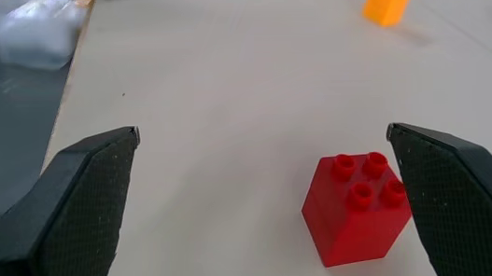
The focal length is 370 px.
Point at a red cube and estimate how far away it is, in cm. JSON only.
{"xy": [357, 212], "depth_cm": 14.1}
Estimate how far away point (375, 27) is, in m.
0.382
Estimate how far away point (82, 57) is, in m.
0.262
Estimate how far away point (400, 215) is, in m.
0.146
